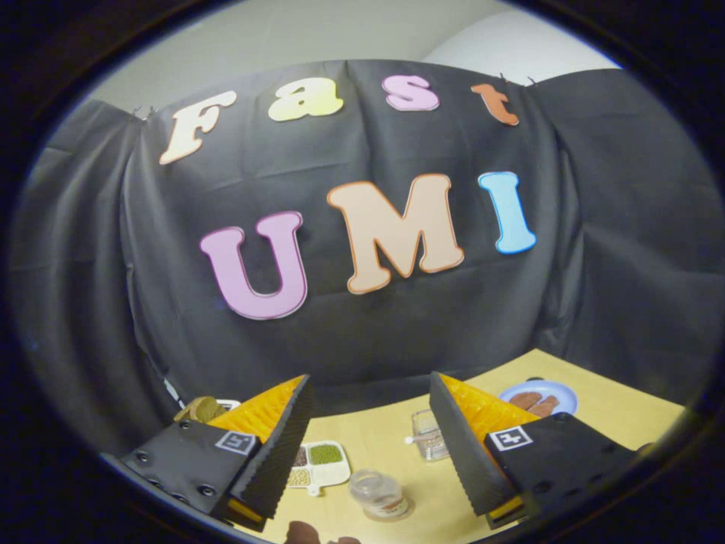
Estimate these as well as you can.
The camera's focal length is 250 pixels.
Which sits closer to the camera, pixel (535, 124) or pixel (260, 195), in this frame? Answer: pixel (260, 195)
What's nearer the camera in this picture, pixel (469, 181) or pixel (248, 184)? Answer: pixel (248, 184)
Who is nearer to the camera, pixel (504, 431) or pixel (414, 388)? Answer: pixel (504, 431)
